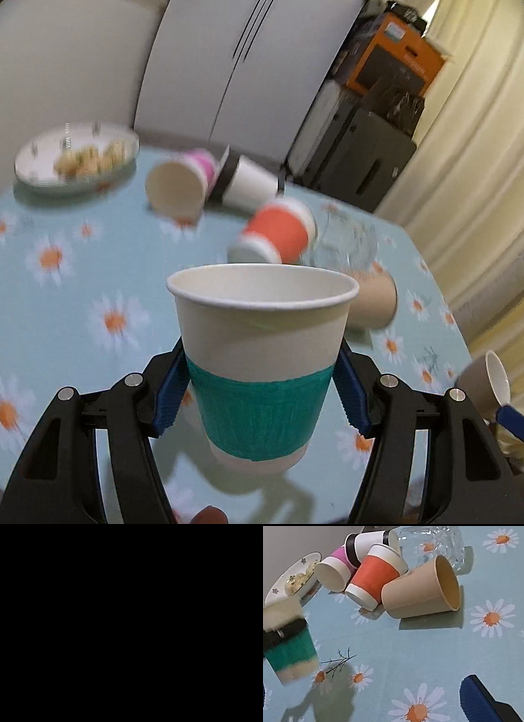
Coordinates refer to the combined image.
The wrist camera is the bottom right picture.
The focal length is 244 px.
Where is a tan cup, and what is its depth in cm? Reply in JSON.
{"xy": [423, 591], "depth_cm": 26.7}
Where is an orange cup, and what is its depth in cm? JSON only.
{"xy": [375, 579], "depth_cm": 35.9}
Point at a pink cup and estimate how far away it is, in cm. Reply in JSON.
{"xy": [334, 571], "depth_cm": 45.6}
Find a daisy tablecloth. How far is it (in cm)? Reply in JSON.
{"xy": [502, 666], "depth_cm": 20.3}
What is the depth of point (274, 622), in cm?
24.5
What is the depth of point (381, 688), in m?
0.28
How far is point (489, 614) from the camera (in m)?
0.25
